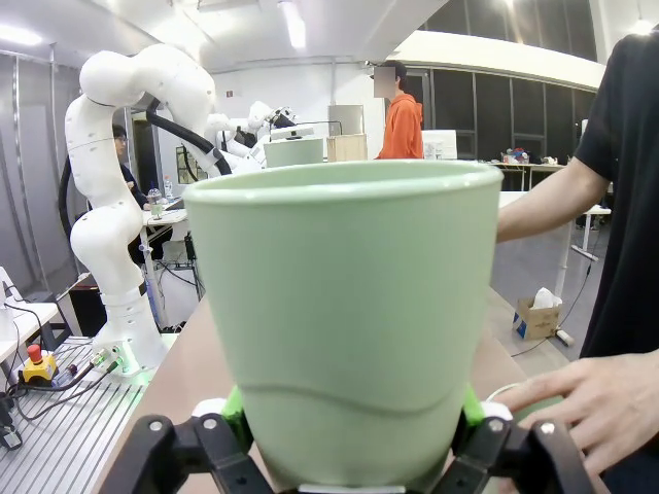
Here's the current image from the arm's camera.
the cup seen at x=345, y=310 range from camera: 7.0cm
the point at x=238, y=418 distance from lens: 10.6cm
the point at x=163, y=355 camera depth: 83.6cm
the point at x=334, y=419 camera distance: 8.2cm
